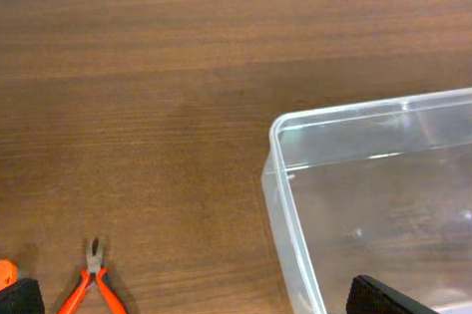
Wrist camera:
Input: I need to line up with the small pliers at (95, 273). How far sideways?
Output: 9.7 cm to the left.
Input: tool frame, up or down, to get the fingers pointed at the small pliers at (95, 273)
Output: Down.
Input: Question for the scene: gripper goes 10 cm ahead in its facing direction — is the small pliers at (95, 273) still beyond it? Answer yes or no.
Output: Yes.
